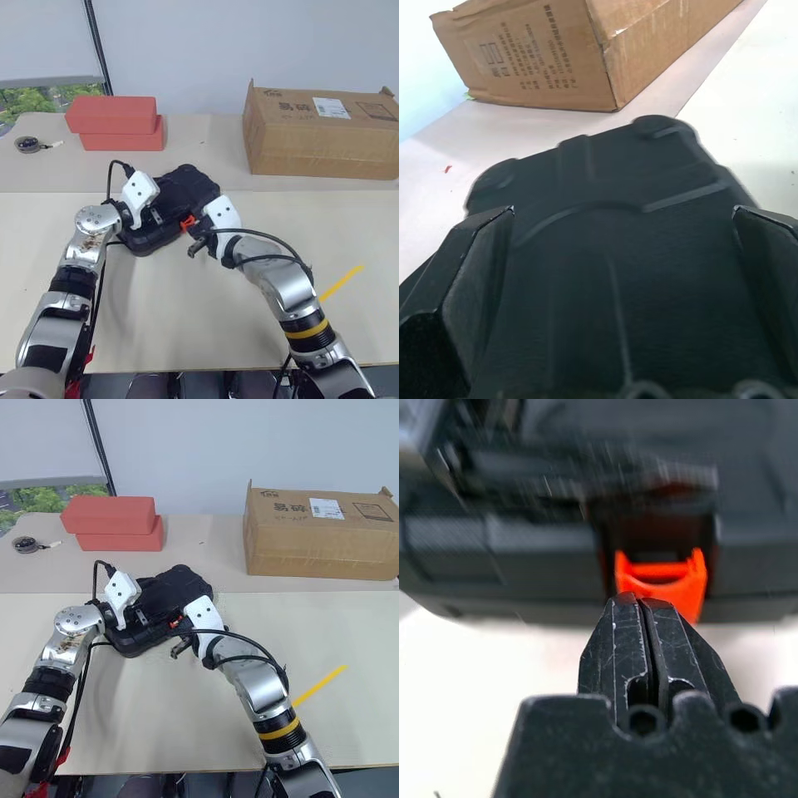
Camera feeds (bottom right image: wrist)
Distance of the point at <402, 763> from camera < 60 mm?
no
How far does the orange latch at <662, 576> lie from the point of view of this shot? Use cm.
11.8 cm
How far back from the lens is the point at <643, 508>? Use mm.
101 mm
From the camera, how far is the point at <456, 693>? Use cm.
14.0 cm
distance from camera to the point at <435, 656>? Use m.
0.152 m
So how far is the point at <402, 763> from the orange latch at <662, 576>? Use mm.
120 mm
